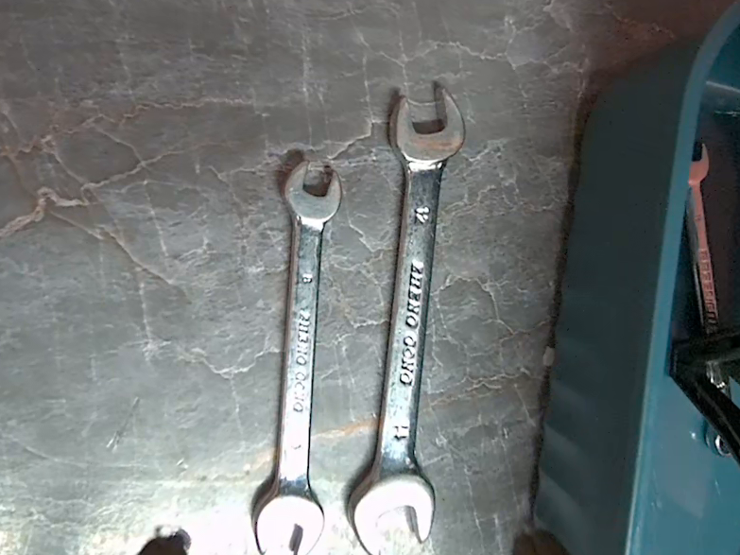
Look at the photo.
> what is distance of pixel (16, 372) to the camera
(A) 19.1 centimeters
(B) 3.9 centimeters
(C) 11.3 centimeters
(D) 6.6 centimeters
(A)
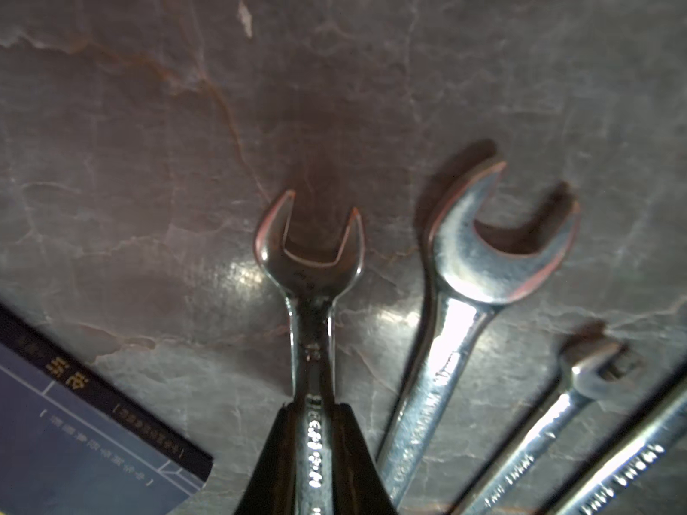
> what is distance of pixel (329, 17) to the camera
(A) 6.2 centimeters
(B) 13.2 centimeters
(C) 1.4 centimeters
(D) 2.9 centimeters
(A)
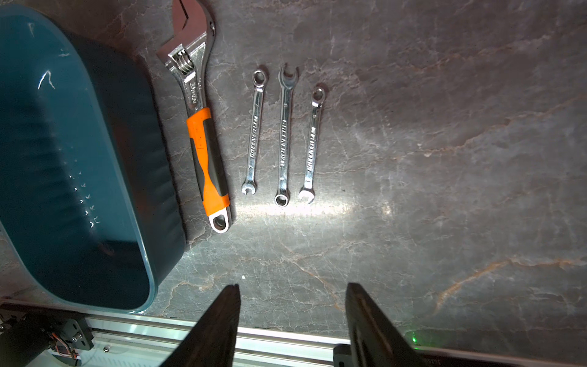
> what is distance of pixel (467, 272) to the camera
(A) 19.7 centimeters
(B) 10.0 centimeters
(A)
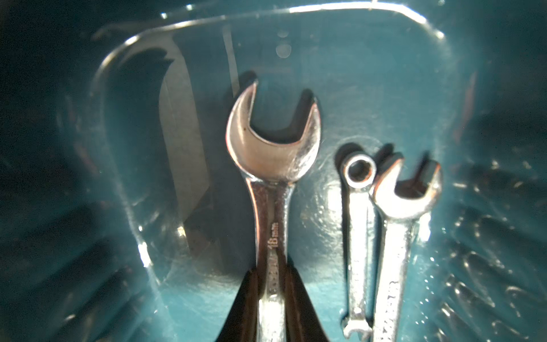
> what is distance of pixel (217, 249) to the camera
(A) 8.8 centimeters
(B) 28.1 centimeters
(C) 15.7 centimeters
(A)
